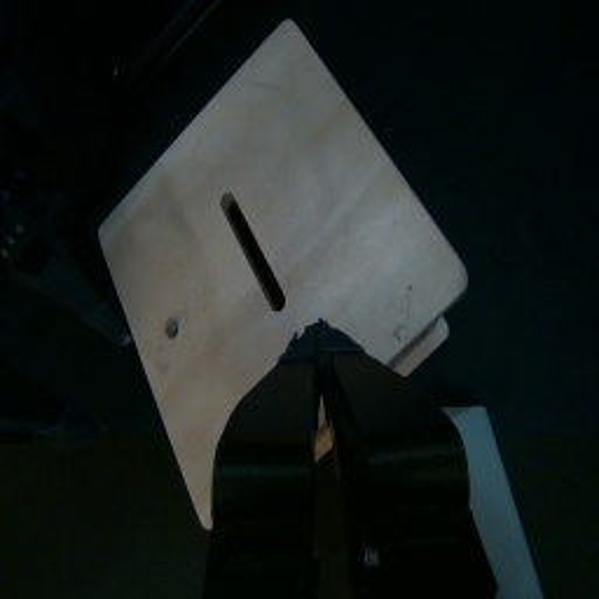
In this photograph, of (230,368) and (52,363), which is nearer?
(230,368)

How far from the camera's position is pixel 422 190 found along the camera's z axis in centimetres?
28.2

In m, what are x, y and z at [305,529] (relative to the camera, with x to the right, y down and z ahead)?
(0.001, 0.034, 0.071)

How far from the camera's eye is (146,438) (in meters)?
0.308

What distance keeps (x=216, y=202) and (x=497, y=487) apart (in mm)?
180

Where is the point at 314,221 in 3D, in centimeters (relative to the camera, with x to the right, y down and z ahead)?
(0.7, -2.8, 18.0)

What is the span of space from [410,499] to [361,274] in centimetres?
10.5

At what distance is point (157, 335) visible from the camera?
0.640 ft

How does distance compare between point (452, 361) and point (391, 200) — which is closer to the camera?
point (391, 200)

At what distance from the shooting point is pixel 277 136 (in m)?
0.194

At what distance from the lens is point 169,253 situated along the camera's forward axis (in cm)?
20.1

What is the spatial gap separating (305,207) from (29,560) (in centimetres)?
34.3

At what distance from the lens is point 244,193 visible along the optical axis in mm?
194

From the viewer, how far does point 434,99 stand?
0.966ft

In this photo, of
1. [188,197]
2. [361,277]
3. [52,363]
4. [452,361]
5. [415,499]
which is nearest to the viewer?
[415,499]

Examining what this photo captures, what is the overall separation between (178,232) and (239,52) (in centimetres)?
22.3

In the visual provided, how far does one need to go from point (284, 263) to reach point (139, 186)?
0.100 metres

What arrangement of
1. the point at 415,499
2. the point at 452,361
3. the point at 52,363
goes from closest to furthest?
the point at 415,499, the point at 452,361, the point at 52,363

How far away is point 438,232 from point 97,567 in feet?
1.071

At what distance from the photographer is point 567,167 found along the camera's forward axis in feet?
0.837

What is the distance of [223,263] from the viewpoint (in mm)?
191

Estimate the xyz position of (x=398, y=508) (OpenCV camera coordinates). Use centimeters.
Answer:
(1.9, 3.1, 7.1)

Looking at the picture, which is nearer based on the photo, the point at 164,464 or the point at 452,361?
the point at 452,361
